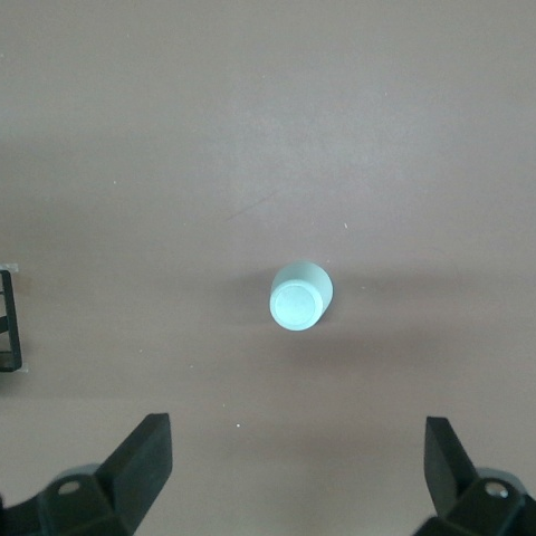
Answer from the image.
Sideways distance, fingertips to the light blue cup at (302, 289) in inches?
0.7 in left

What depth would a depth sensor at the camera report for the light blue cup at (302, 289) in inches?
17.9 in

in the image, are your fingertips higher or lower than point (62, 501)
higher

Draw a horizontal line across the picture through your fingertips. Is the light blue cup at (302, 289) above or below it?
above

